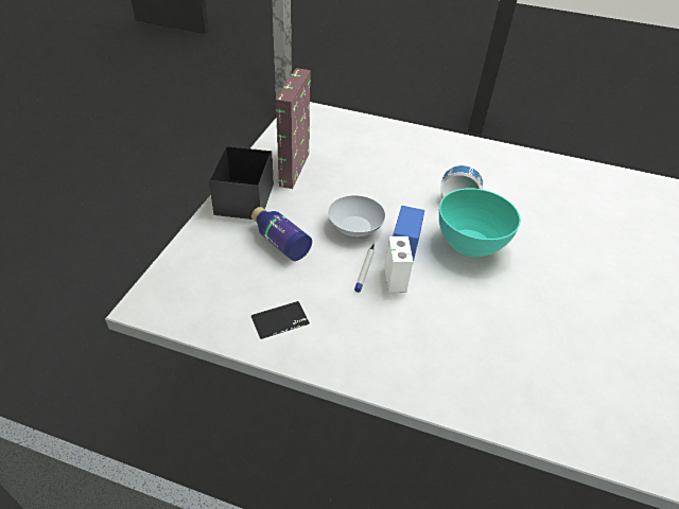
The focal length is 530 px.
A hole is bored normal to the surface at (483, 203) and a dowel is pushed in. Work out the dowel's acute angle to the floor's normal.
75°.
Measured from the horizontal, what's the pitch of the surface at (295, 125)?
90°.
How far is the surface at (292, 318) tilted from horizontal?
0°.
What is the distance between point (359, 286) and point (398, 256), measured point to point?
0.088 metres.
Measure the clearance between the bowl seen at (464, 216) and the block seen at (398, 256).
0.081 metres.
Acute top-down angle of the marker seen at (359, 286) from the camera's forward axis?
13°.
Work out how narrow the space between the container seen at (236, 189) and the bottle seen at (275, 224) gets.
0.006 metres.
